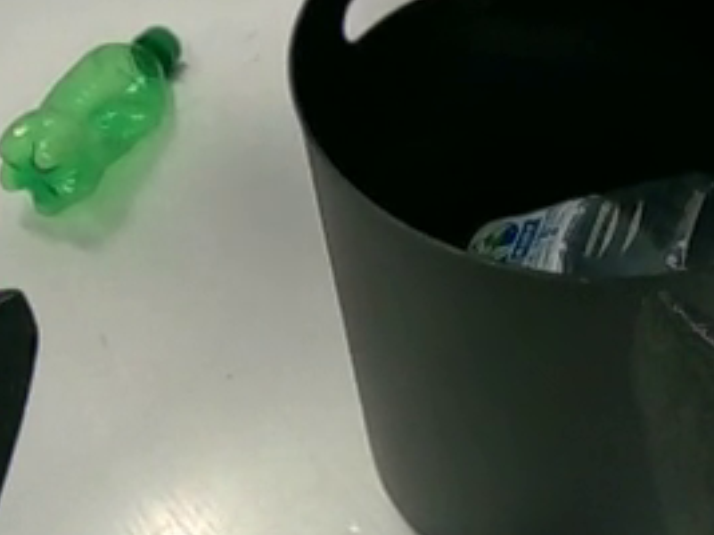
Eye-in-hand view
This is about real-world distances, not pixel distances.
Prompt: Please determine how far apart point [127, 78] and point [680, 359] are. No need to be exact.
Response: ~58 centimeters

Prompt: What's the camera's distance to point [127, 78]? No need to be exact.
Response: ~66 centimeters

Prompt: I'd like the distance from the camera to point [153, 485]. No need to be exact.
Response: ~53 centimeters

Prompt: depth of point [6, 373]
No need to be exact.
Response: ~14 centimeters

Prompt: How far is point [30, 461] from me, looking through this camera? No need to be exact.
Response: ~54 centimeters

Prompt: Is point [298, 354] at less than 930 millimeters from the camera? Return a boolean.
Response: true

